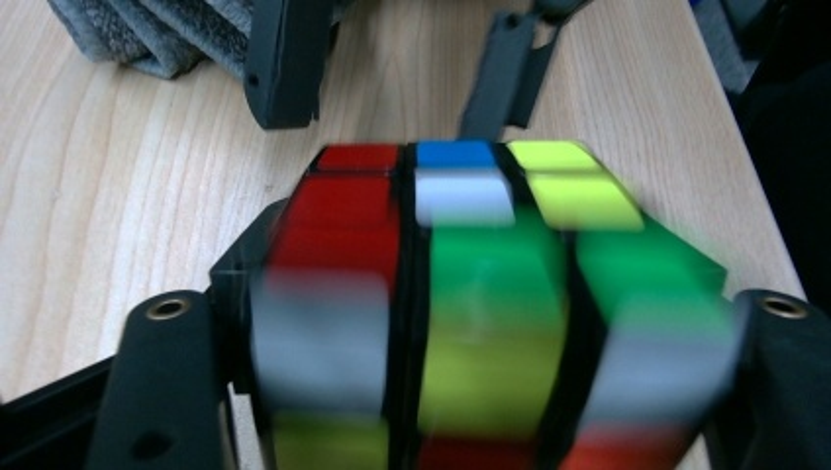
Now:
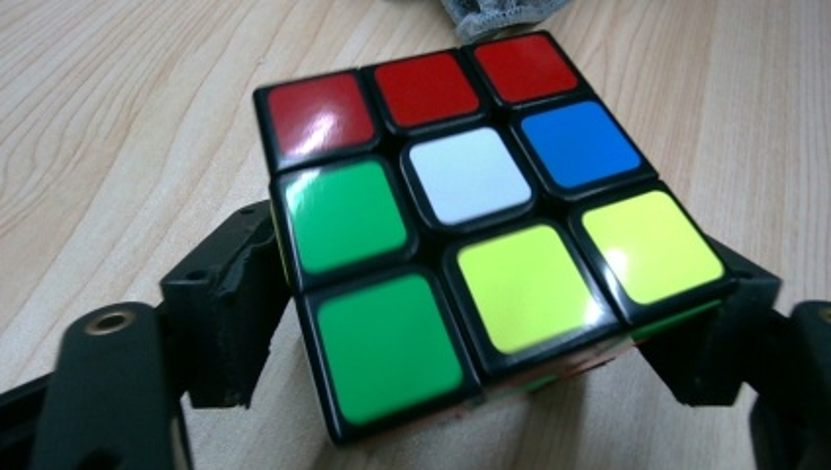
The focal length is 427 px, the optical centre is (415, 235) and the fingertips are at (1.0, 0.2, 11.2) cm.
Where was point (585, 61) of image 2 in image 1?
[379, 80]
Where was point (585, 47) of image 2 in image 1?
[377, 66]
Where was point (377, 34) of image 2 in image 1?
[170, 122]
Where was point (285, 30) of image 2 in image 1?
[72, 151]
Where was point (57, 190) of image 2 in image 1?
out of view
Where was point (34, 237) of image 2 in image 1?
out of view
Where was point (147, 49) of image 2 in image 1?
out of view
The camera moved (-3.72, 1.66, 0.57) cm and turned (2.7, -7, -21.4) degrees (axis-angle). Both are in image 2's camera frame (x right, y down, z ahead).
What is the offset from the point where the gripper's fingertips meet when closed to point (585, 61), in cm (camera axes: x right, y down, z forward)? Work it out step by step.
In image 1: (379, 80)
Lens distortion: small
Corrected for the turn = (379, 80) rotated by (-2.7, 7, 21.4) degrees = (485, 108)
Parallax in x = 485 - 585 = -100 px
Pixels from centre = 485 - 415 = 70 px
Depth = (focal length * move right - pixels from centre * move ahead) / parallax = (427 * (-3.72) - 70 * 0.57) / (-100) = (-1588.44 - 39.9) / (-100) = -1628.34 / (-100) = 16.3 cm
Right of the camera = (x - centre x) * depth / focal length = (585 - 415) * 16.3 / 427 = 6.5 cm
Down from the camera = (y - centre y) * depth / focal length = (61 - 235) * 16.3 / 427 = -6.6 cm
Offset = (right, down, depth) - fingertips = (6.5, -6.6, 16.3) - (1.0, 0.2, 11.2) = (5.5, -6.8, 5.1) cm
Would the fingertips close on that exact spot? no
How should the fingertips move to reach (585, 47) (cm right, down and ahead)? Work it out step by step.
In image 1: (377, 66)
Lens distortion: small
Corrected for the turn = (377, 66) rotated by (-2.7, 7, 21.4) degrees = (488, 95)
Parallax in x = 488 - 585 = -97 px
Pixels from centre = 488 - 415 = 73 px
Depth = (focal length * move right - pixels from centre * move ahead) / parallax = (427 * (-3.72) - 73 * 0.57) / (-97) = (-1588.44 - 41.61) / (-97) = -1630.05 / (-97) = 16.8 cm
Right of the camera = (x - centre x) * depth / focal length = (585 - 415) * 16.8 / 427 = 6.7 cm
Down from the camera = (y - centre y) * depth / focal length = (47 - 235) * 16.8 / 427 = -7.4 cm
Offset = (right, down, depth) - fingertips = (6.7, -7.4, 16.8) - (1.0, 0.2, 11.2) = (5.7, -7.6, 5.6) cm
Would the fingertips close on that exact spot? no
